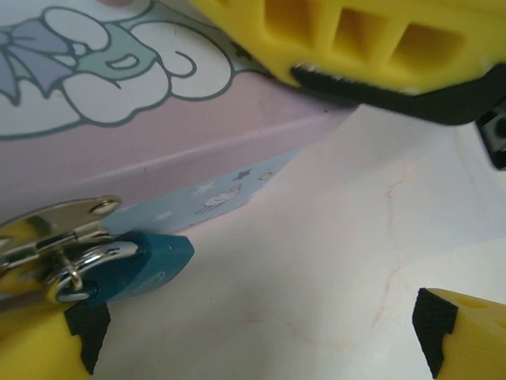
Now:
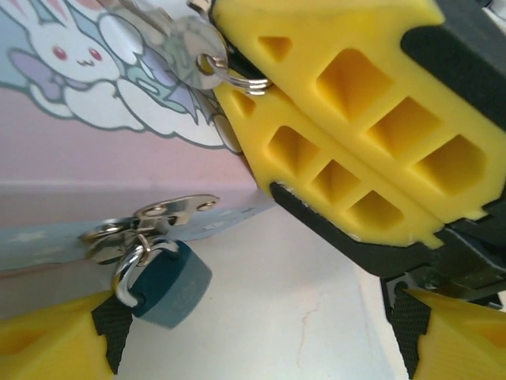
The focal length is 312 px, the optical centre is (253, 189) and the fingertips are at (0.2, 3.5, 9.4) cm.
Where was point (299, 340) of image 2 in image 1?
[387, 214]
